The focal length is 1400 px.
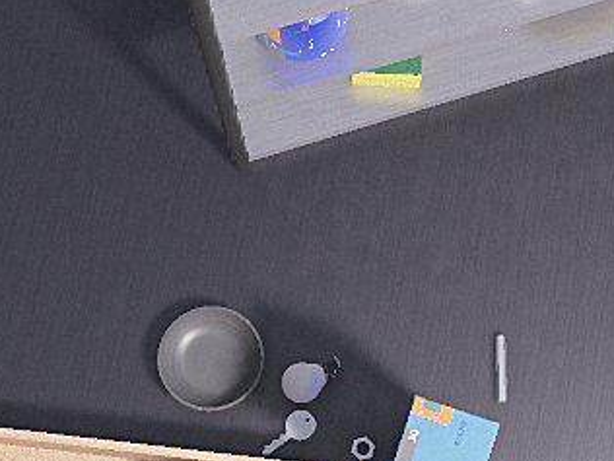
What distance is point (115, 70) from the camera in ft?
4.522

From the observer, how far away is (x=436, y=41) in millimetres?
1210

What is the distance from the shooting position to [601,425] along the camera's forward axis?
1.269 metres

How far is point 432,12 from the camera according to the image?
121.7 centimetres

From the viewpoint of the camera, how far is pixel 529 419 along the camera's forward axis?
1273 mm

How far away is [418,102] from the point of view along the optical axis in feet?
4.411

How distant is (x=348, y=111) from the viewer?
134.4 cm

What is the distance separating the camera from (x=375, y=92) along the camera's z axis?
1349 mm
